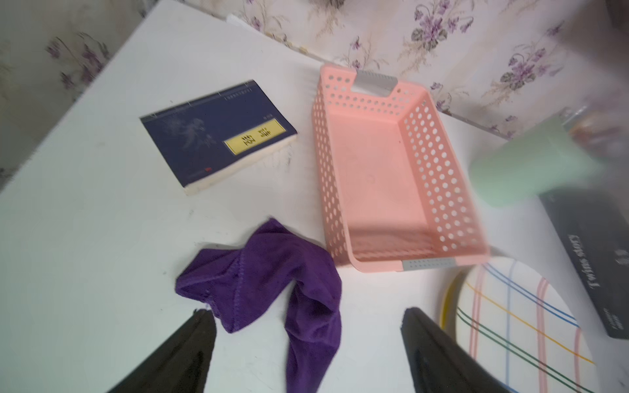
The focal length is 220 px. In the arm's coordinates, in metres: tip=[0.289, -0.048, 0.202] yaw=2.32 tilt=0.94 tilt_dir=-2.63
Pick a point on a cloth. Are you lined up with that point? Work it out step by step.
Cloth: pixel (272, 282)
Spot straight below the gripper: (261, 308)
Error right in the image ≈ 0.009 m
Error up in the image ≈ 0.026 m
Image right, in the arm's axes = (cos(yaw), sin(yaw)) = (cos(2.32), sin(2.32)) = (-0.681, 0.732)
Image up, in the arm's axes = (-sin(yaw), cos(yaw)) = (-0.732, -0.681)
Move = error right · image right + error up · image up = 0.009 · (-0.681, 0.732) + 0.026 · (-0.732, -0.681) = (-0.025, -0.011) m
New position = tip + move = (0.289, -0.048) + (-0.025, -0.011) = (0.264, -0.059) m
Length of the move = √((-0.025)² + (-0.011)²) = 0.027 m
Lined up (within 0.02 m)? 0.027 ≥ 0.02, so no
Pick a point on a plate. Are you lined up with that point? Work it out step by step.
Plate: pixel (510, 323)
Spot straight below the gripper: (261, 308)
Error right in the image ≈ 0.354 m
Error up in the image ≈ -0.019 m
Image right, in the arm's axes = (cos(yaw), sin(yaw)) = (cos(2.32), sin(2.32)) = (-0.681, 0.732)
Image up, in the arm's axes = (-sin(yaw), cos(yaw)) = (-0.732, -0.681)
Move = error right · image right + error up · image up = 0.354 · (-0.681, 0.732) + (-0.019) · (-0.732, -0.681) = (-0.227, 0.272) m
New position = tip + move = (0.289, -0.048) + (-0.227, 0.272) = (0.062, 0.224) m
Length of the move = √((-0.227)² + 0.272²) = 0.354 m
Lined up (within 0.02 m)? 0.354 ≥ 0.02, so no
